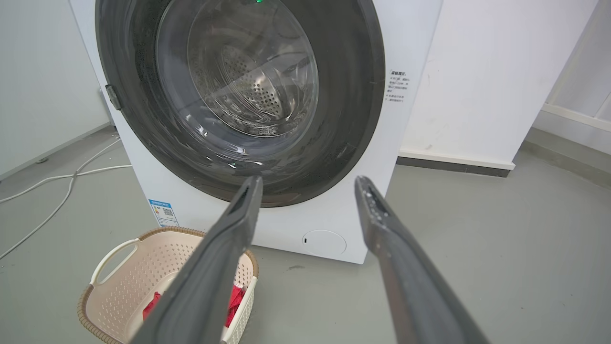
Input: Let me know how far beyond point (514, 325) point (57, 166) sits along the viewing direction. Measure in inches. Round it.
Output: 20
